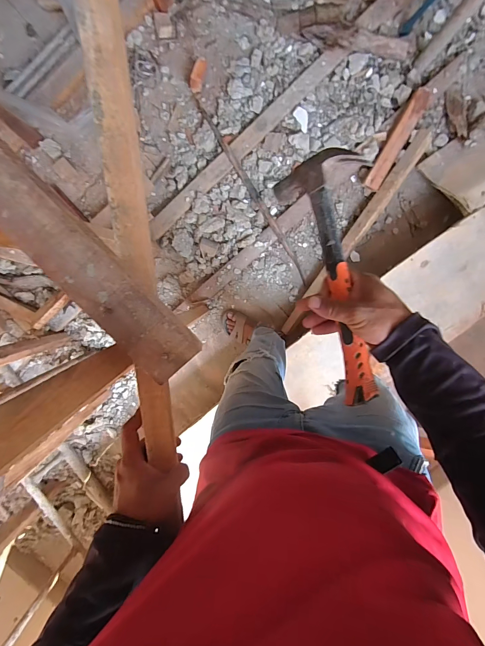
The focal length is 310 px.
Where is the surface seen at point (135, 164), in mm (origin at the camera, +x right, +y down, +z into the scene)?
(-121, -179, 355)

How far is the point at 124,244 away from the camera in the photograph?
0.36 m

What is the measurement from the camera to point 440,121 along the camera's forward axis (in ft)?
3.65

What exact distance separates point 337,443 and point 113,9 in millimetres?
590

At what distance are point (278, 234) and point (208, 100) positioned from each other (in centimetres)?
53.4

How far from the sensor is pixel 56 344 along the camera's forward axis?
47.33 inches

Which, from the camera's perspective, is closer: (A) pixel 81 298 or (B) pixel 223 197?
(A) pixel 81 298

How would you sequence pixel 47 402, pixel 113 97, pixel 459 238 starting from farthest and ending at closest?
pixel 459 238 > pixel 113 97 > pixel 47 402

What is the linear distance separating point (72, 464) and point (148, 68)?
1.52 metres

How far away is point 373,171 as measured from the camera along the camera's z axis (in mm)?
1085

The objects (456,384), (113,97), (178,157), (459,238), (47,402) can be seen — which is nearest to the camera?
(47,402)

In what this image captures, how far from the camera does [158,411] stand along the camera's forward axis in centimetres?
38.1

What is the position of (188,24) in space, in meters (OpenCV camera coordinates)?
(-0.187, -1.044, 1.101)

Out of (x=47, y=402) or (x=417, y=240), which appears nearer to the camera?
(x=47, y=402)

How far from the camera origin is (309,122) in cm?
109.5

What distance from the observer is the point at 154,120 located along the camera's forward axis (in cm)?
113.6

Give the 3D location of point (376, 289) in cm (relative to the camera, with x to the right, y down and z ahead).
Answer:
(14.6, -3.7, 34.4)

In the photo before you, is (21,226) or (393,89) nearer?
(21,226)

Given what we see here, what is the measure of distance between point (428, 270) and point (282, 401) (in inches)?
30.11

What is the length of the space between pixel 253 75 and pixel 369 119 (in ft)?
1.42

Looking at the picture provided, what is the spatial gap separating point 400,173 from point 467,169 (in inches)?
8.67

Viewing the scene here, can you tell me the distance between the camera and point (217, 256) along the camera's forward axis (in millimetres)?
1167

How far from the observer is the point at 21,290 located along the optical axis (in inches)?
47.41
